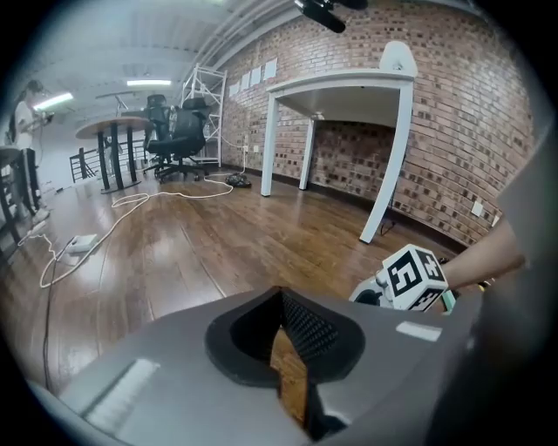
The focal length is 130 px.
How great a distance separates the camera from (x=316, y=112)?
85.1 cm

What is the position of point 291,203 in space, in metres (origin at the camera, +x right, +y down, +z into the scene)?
(0.086, -0.137, 0.897)

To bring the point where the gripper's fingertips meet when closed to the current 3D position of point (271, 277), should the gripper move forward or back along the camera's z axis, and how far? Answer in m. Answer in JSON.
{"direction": "forward", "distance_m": 0.231}

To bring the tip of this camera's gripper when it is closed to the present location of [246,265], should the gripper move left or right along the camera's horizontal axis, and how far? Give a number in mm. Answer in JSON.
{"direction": "left", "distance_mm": 104}

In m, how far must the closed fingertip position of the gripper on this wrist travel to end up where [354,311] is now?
0.061

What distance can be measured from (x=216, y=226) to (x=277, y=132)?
1.375 m

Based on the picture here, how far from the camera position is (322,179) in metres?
1.196

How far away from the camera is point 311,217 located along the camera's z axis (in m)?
0.729

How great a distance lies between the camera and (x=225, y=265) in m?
0.356

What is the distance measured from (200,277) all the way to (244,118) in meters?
2.201

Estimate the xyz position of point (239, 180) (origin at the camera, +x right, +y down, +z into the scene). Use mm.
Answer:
(-353, -378, 1113)

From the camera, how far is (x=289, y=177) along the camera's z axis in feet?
4.738

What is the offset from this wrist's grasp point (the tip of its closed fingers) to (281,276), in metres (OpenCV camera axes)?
(-0.002, 0.094, 0.238)

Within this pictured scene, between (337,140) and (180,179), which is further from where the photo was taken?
(180,179)

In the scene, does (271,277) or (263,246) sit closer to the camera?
(271,277)

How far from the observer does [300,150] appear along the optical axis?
1252 millimetres

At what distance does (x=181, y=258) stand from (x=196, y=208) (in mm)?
399

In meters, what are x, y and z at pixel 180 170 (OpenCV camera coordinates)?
(-1.170, -0.632, 1.295)

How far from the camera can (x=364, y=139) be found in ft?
2.746

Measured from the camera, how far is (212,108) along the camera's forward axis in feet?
6.915

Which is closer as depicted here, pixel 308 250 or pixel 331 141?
pixel 308 250

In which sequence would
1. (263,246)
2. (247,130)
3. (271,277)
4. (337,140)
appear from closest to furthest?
(271,277), (263,246), (337,140), (247,130)

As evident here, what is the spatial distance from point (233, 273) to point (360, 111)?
1.118m

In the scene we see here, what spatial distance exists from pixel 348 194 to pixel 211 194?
1123 mm

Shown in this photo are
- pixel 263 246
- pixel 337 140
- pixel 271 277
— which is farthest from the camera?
pixel 337 140

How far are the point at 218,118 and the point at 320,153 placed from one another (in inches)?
88.65

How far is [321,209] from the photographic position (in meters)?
0.870
